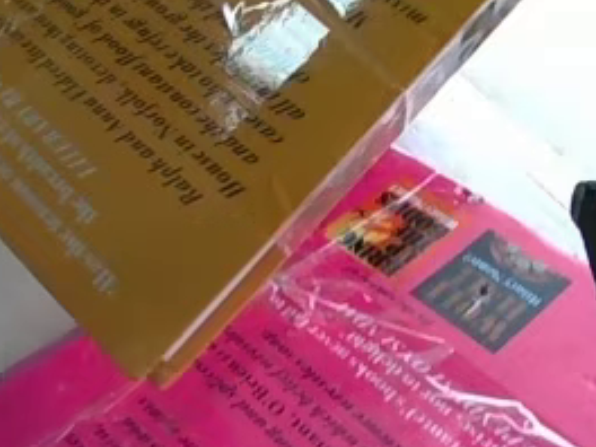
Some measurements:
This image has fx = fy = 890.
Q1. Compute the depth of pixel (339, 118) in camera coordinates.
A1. 0.215 m

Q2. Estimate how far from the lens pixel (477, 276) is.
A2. 0.307 m

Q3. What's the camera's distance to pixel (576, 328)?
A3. 0.293 m

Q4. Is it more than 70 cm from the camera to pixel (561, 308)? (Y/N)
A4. N

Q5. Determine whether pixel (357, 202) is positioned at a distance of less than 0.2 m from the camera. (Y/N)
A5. N

